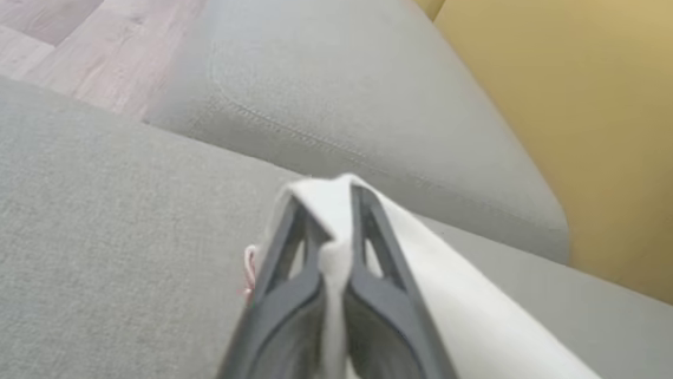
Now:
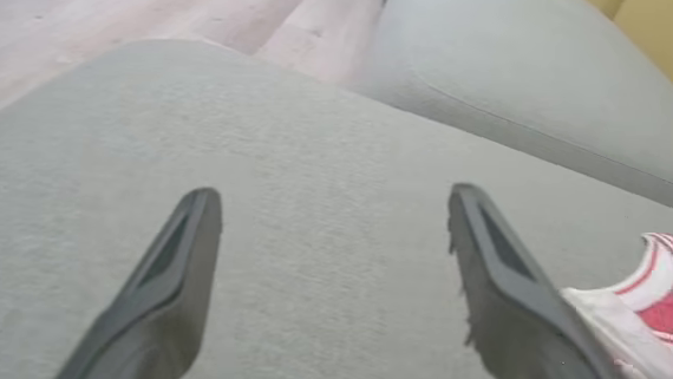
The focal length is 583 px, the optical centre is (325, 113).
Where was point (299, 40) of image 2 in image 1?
[114, 28]
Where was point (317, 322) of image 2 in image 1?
out of view
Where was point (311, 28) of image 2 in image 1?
[129, 15]
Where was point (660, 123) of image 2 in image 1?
[465, 133]
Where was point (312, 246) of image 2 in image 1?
[9, 369]
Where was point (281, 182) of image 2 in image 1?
out of view
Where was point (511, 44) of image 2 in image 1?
[327, 50]
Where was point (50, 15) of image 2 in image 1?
out of view
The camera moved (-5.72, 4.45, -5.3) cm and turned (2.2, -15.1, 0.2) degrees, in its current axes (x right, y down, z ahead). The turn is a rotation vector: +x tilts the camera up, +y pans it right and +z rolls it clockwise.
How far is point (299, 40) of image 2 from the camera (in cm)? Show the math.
In image 1: (114, 28)
Lens distortion: small
Corrected for the turn = (114, 28) rotated by (-2.2, 15.1, -0.2) degrees = (276, 55)
Shift in x = 276 − 299 = -23 px
Pixels from centre = 276 − 325 = -49 px
Depth = (focal length × move right − pixels from centre × move ahead) / shift = (583 × (-5.72) − (-49) × (-5.3)) / (-23) = (-3334.76 − 259.7) / (-23) = -3594.46 / (-23) = 156.3 cm
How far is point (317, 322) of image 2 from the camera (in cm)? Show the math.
In image 1: out of view, so can't triangulate
Depth ≈ 27.0 cm
